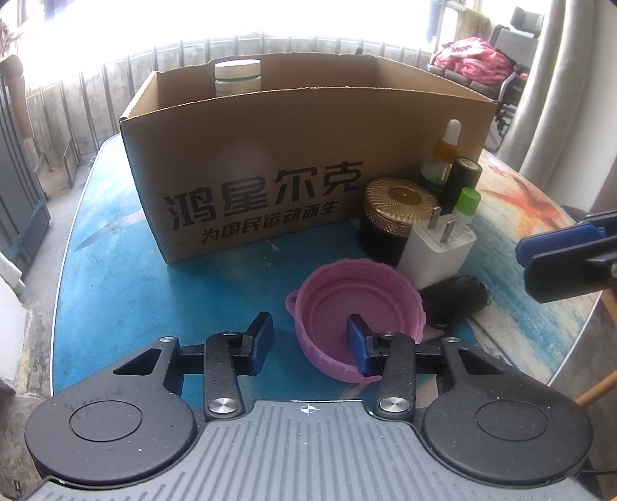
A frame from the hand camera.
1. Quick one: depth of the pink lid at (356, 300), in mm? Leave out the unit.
167
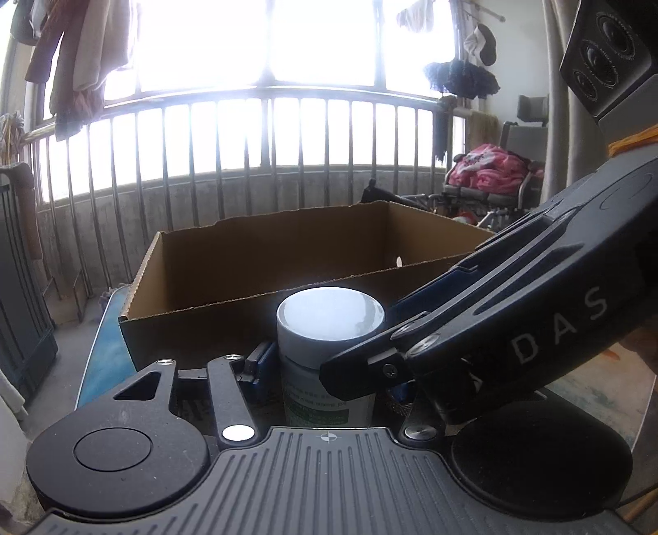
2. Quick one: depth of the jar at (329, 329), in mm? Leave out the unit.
109
